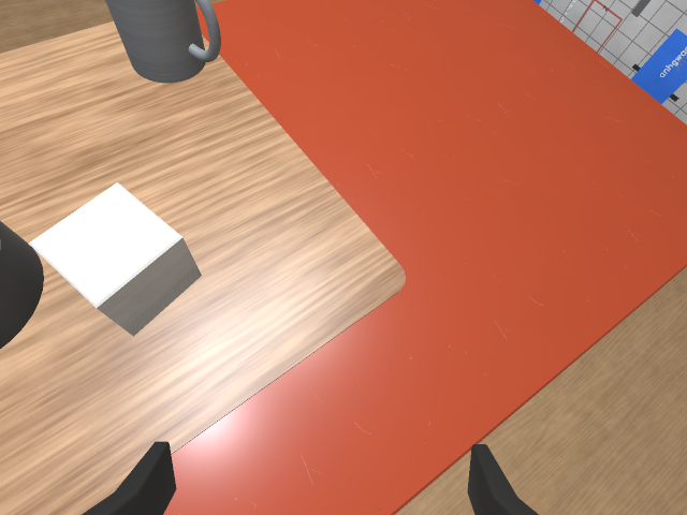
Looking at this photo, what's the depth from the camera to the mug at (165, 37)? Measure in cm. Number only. 34.6
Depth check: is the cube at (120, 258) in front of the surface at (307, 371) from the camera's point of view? Yes
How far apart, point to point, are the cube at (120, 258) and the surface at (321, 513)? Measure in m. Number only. 0.197
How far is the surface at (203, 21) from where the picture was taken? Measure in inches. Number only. 17.1
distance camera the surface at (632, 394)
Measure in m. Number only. 1.287
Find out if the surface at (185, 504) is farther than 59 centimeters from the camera No
